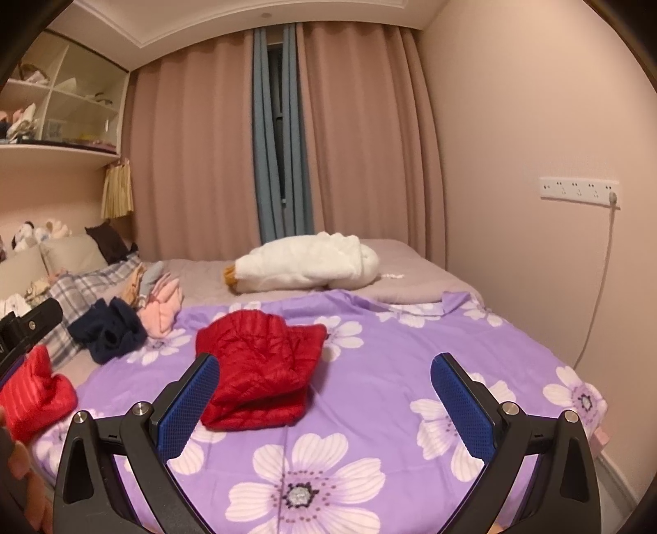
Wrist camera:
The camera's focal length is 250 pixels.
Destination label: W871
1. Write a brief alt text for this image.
Gripper jaws over a purple floral bed with clothes
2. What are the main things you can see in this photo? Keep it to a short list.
Bed, folded clothes, white plush toy, curtains, shelves, power strip, gripper jaws
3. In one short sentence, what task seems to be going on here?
Someone seems to be folding or tidying clothes on a bed with grippers.
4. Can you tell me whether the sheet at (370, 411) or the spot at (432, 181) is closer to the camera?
the sheet at (370, 411)
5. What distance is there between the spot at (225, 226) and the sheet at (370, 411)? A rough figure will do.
1.4 m
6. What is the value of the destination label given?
The destination label is W871.
